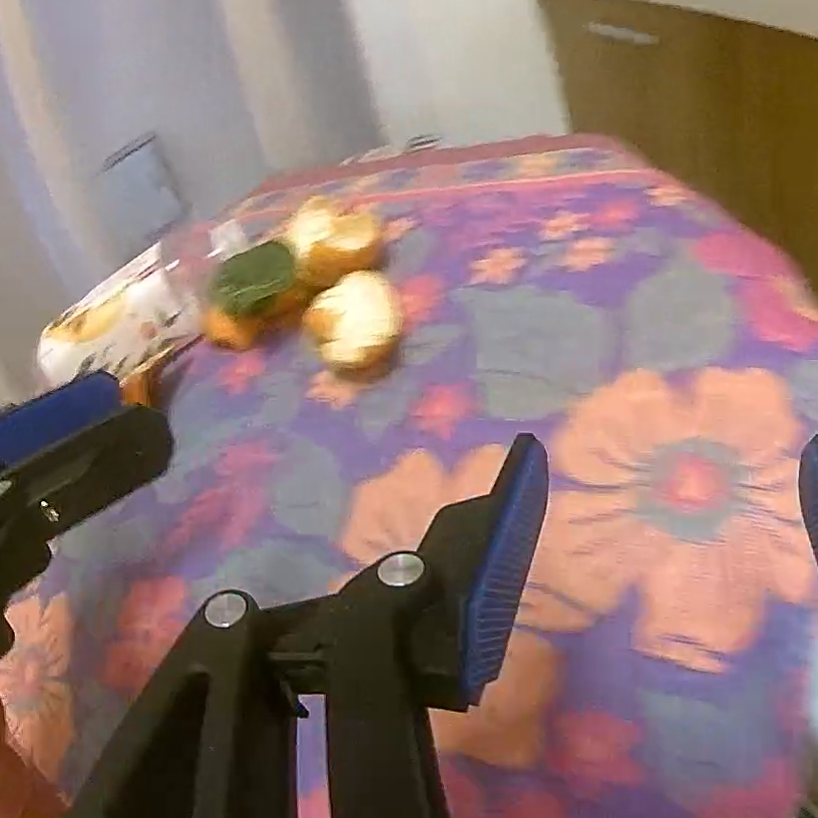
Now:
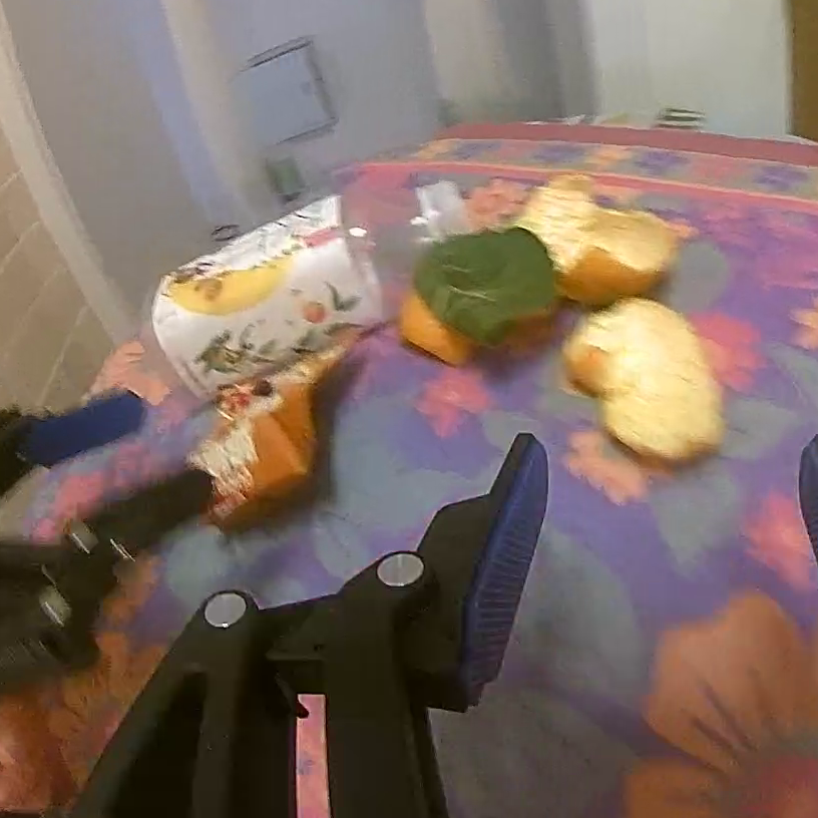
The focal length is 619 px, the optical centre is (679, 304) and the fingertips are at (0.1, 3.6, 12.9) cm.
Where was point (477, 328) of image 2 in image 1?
[240, 310]
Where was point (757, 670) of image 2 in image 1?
[414, 500]
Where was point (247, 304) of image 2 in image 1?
[101, 331]
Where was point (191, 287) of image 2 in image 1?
[63, 327]
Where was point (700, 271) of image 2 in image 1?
[411, 249]
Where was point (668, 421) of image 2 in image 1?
[362, 347]
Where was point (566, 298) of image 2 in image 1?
[306, 281]
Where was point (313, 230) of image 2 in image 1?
[141, 269]
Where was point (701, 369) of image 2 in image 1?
[392, 310]
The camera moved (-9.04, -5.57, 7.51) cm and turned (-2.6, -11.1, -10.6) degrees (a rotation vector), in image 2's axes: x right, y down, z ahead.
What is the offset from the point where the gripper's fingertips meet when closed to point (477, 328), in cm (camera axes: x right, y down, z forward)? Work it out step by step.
Match in image 1: (240, 310)
Lens distortion: too large to triangulate
Depth by eye ≈ 22.5 cm
Right of the camera ≈ -7.6 cm
Down from the camera ≈ 0.9 cm
From the fingertips = (right, down, depth) - fingertips = (-7.6, 0.9, 22.5) - (0.1, 3.6, 12.9) = (-7.7, -2.7, 9.6) cm
Between the fingers? no
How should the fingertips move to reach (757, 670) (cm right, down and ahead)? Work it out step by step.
Match in image 1: (414, 500)
Lens distortion: too large to triangulate
Depth by eye ≈ 15.2 cm
Right of the camera ≈ 2.2 cm
Down from the camera ≈ 10.3 cm
From the fingertips = (right, down, depth) - fingertips = (2.2, 10.3, 15.2) - (0.1, 3.6, 12.9) = (2.1, 6.7, 2.3) cm
Between the fingers? no
